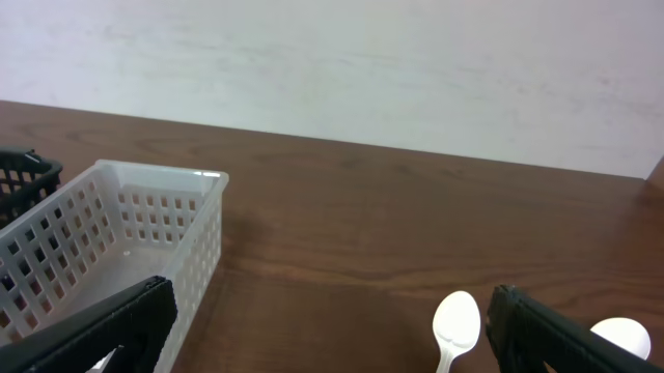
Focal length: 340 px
Lining up with the spoon at 458,324 — what's the left/right and up/down move for the gripper? Use metres. Positive means right and down.
(+0.108, +0.153)
How far are the fingers' ends from the black basket at 28,171? Use metres.
0.338
Is it a move to the right to line the TCP up with the white basket at 126,228? Return a boolean.
False
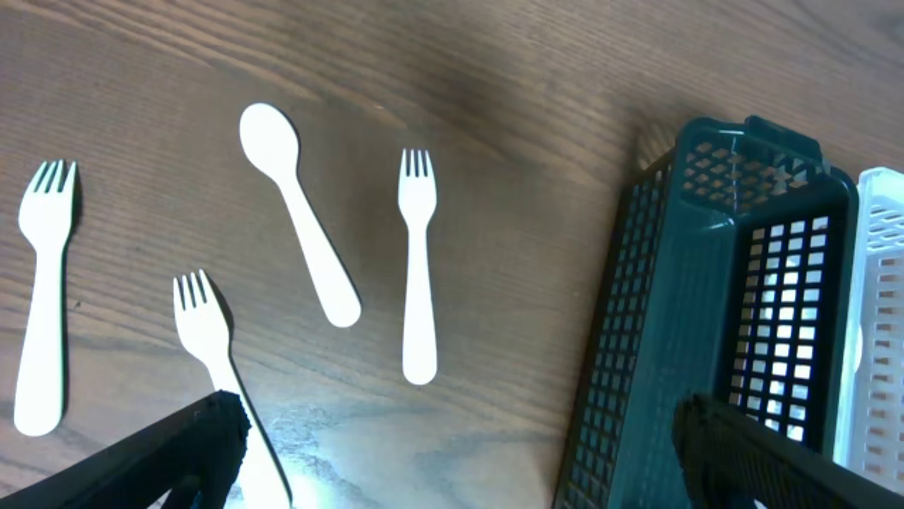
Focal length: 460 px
Lining up with the spoon at 269,135 — what's the left/right and up/down move for the gripper? Use metres. Positive means right and down.
(-0.125, -0.010)
How far are the fingers' ends from the white basket at 870,403? Use metres.
0.416
Is it a move to the right to line the TCP up with the black basket at 723,303? Return a boolean.
True
